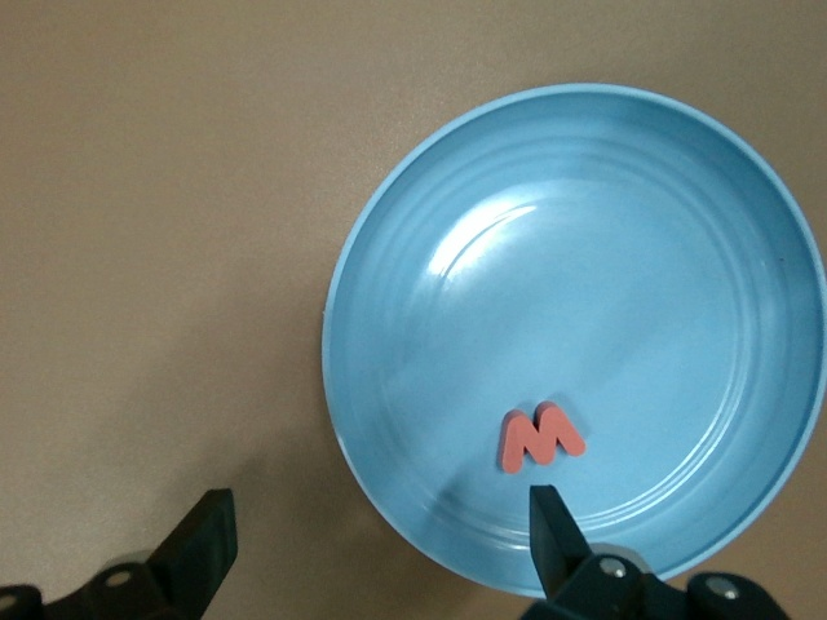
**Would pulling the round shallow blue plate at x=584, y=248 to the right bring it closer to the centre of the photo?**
No.

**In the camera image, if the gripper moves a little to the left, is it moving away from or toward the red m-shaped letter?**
Away from.

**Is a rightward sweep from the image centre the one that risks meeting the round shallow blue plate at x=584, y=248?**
Yes.

